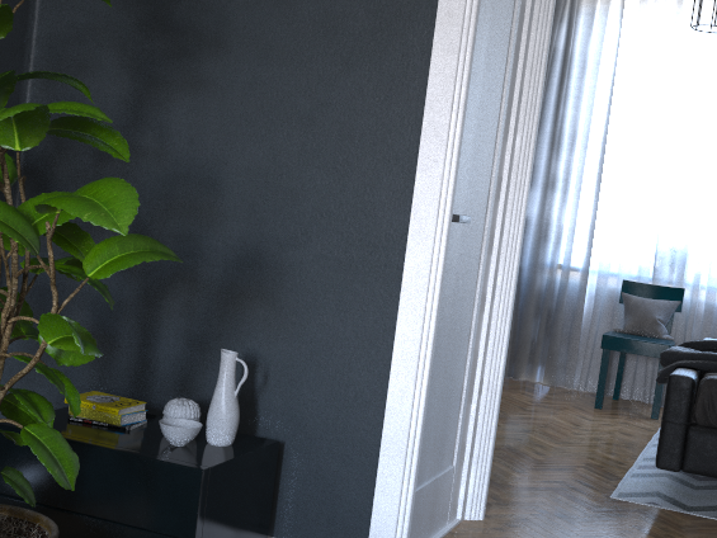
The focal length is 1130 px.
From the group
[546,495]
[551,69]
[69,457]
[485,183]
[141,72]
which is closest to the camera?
[69,457]

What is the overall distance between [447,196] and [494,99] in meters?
0.73

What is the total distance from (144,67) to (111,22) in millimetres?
189

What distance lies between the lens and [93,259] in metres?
2.40

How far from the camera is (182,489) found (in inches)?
114

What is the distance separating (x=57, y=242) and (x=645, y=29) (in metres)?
5.67

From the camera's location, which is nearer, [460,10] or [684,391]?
[460,10]

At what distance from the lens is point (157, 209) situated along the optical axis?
11.5 feet

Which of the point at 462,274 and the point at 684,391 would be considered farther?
the point at 684,391

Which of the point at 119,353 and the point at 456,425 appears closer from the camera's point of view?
the point at 119,353

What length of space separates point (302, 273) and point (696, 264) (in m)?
4.57

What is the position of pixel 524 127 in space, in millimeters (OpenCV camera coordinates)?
(595, -506, 4019)

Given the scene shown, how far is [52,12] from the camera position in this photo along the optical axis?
364cm

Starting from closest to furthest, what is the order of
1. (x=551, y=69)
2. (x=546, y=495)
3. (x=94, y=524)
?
(x=94, y=524), (x=546, y=495), (x=551, y=69)

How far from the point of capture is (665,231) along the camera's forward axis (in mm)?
7332

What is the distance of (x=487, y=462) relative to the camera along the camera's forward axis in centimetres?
411

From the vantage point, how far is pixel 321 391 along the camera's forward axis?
3.32 metres

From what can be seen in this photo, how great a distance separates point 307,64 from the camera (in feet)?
10.9

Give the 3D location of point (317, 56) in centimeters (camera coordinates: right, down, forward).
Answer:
(-12, -62, 331)

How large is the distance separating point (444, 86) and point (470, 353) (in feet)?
3.71

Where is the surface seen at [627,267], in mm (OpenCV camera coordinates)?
(1791, -13, 7432)

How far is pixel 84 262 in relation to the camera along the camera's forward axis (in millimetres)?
2406

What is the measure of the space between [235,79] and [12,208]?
4.04 ft
